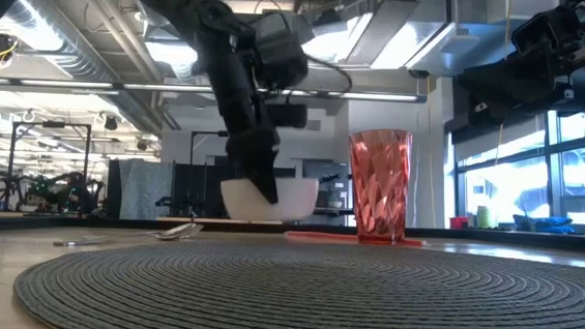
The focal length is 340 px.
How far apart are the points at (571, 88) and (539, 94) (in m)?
0.039
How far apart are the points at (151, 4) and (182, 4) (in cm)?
5.6
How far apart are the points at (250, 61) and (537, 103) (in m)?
0.352
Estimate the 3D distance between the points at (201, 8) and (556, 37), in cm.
40.9
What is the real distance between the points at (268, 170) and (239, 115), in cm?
8.2
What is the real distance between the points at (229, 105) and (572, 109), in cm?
39.9
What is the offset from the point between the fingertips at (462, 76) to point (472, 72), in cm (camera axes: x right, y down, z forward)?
0.5, 0.0, -1.0
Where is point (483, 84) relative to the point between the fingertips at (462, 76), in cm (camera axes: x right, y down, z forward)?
1.8, 1.2, -0.8
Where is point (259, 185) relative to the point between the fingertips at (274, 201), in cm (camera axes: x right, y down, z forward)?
-2.2, -2.2, -1.4
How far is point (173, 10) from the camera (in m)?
0.434
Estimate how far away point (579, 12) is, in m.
0.351
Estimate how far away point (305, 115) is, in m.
0.446
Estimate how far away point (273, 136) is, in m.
0.378
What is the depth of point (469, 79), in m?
0.370
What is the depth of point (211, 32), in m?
0.432
